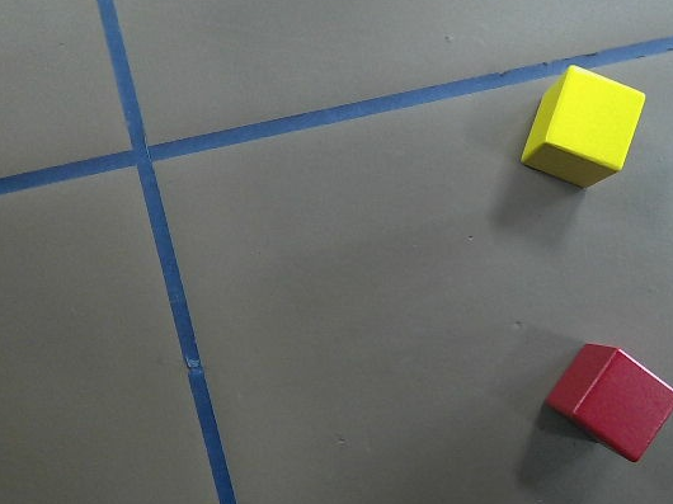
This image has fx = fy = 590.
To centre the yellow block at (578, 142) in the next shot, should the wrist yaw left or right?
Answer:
right
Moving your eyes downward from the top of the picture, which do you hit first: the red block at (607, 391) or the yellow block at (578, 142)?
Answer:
the yellow block
